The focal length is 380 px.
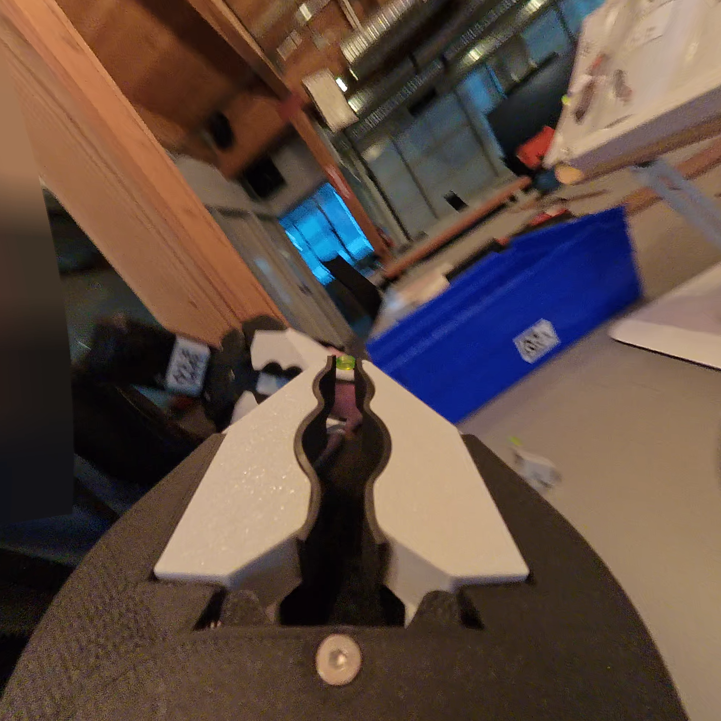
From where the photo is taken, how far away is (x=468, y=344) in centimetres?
40.9

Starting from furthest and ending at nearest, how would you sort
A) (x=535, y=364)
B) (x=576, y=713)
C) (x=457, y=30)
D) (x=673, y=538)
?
(x=457, y=30) > (x=535, y=364) > (x=673, y=538) > (x=576, y=713)

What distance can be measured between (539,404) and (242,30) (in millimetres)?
4658

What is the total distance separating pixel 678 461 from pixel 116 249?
89.2 centimetres

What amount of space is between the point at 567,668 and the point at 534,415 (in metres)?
0.344

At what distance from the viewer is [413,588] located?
67mm

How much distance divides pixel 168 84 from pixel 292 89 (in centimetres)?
151.6

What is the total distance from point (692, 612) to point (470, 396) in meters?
0.269

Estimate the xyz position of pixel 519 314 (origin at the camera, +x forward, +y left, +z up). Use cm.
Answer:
(41.5, -16.6, 4.4)

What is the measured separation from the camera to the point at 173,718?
39 mm

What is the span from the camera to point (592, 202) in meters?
0.860

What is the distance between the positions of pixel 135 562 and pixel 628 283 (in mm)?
511

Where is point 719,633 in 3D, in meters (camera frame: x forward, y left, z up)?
(0.155, -0.151, -0.116)

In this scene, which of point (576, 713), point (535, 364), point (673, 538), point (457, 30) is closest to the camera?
point (576, 713)

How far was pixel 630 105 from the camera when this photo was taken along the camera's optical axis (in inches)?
11.69

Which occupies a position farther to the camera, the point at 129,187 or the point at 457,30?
the point at 457,30

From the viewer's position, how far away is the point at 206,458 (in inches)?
3.28

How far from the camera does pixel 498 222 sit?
1.606 meters

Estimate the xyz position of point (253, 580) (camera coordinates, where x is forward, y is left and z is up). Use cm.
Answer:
(6.1, 1.8, -3.8)

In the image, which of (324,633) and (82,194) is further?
(82,194)

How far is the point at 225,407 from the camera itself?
26.0 centimetres

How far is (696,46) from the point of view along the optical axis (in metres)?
0.259
